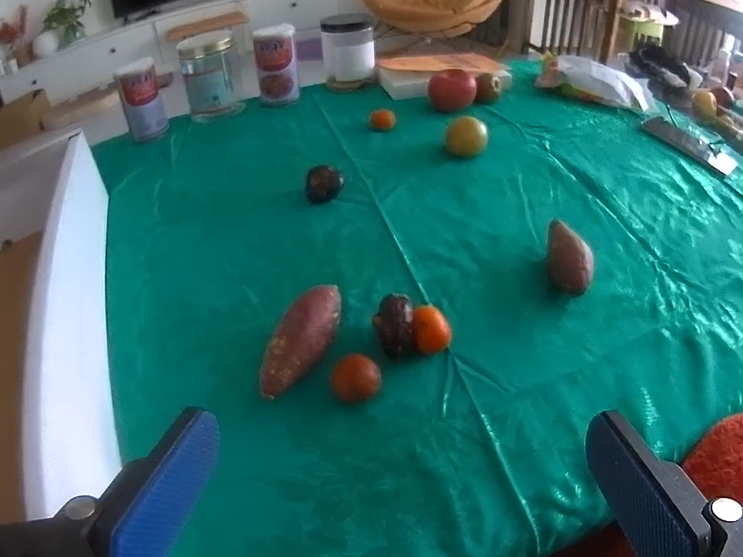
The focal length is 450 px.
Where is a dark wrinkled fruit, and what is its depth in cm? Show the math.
Position in the image: (395, 316)
Opposite edges: (391, 294), (394, 359)
Size in the image = √((394 - 391)² + (359 - 294)²) = 65 px
True size ≈ 4.4 cm
Depth = focal length × true size / size in the image = 450 × 4.4 / 65 = 30.5 cm
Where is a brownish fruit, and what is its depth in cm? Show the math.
Position in the image: (305, 332)
Opposite edges: (276, 326), (322, 356)
Size in the image = √((322 - 276)² + (356 - 326)²) = 55 px
True size ≈ 3.7 cm
Depth = focal length × true size / size in the image = 450 × 3.7 / 55 = 30.3 cm
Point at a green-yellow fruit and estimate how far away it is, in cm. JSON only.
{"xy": [468, 135], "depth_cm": 49.0}
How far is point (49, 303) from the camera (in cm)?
22.3
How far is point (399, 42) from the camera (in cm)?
234.5
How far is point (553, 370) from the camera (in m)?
0.305
